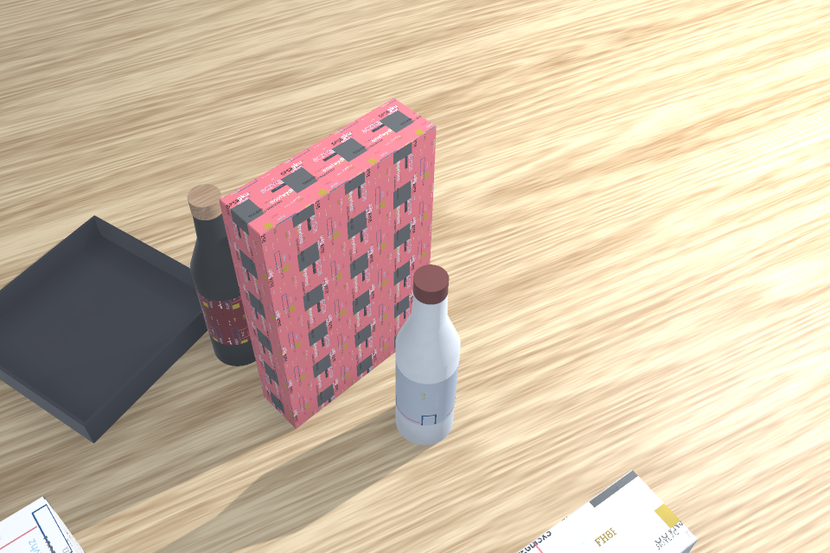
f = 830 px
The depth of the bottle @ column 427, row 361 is 29.3 inches.
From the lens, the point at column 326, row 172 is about 27.0 inches away.
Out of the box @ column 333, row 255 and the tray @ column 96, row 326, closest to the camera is the box.
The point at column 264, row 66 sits 49.8 inches from the camera.
